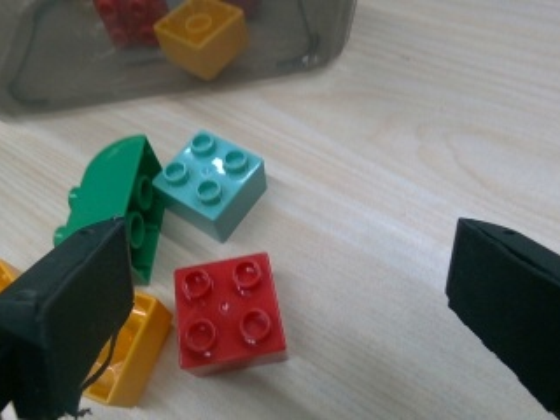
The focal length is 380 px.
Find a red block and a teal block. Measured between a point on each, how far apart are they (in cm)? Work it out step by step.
Red block: pixel (230, 328), depth ≈ 11.3 cm
Teal block: pixel (209, 184), depth ≈ 13.9 cm
Offset across the image ≈ 4.6 cm
Depth offset = 13.9 − 11.3 = 2.6 cm
Distance = √(offset across the image² + depth offset²) = √(4.6² + 2.6²) = 5.3 cm
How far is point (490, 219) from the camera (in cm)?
14.5
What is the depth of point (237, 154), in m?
0.146
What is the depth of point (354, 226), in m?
0.149
